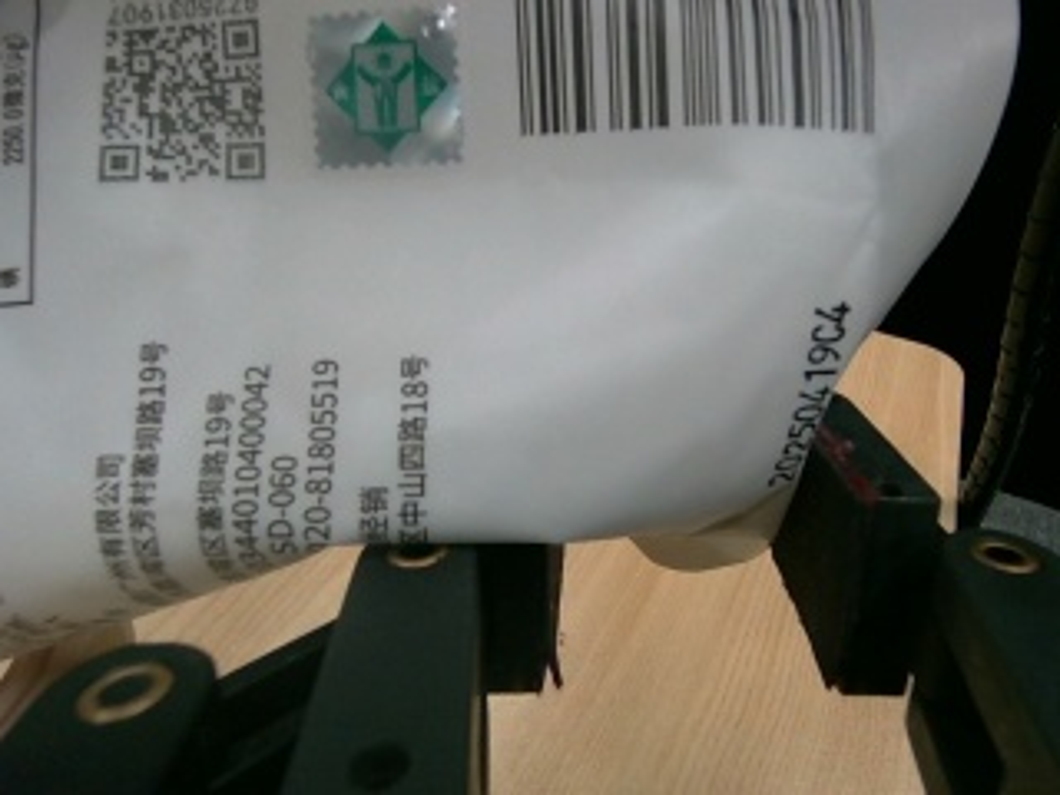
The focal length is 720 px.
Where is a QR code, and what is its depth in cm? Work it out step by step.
Location: (183, 74)
Edges: (104, 101), (263, 101)
Apparent span = 263 - 104 = 159 px
Real span ≈ 1.3 cm
Distance = focal length × real span / apparent span = 720 × 1.3 / 159 = 5.9 cm
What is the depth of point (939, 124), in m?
0.06
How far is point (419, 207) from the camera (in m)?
0.06
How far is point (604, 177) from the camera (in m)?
0.06
